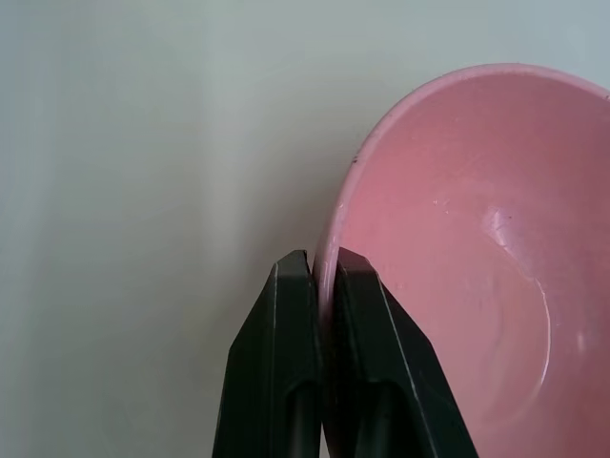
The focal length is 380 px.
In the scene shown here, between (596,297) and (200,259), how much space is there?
0.152 metres

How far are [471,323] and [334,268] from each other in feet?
0.275

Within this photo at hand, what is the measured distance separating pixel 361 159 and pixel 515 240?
93 millimetres

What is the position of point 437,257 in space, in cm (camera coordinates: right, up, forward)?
(4.8, -1.0, 13.1)

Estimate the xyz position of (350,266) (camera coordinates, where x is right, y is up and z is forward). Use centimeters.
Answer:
(1.0, -0.8, 7.6)

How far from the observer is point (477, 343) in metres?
0.134

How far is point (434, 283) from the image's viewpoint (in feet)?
0.428

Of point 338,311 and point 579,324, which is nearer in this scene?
point 338,311

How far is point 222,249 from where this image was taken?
15.3 centimetres

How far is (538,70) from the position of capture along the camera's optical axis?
0.305ft

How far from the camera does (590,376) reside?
5.44 inches

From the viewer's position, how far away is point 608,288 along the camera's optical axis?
138 mm

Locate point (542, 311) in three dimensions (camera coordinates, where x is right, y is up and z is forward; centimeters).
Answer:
(9.3, -3.2, 14.2)

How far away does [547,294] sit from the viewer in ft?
0.469

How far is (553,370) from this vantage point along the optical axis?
140mm

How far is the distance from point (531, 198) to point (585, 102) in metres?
0.041

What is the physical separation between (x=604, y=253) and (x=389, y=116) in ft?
0.372

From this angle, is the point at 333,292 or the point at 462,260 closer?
the point at 333,292

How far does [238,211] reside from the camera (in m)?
0.157

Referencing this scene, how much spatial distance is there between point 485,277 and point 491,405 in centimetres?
4.5
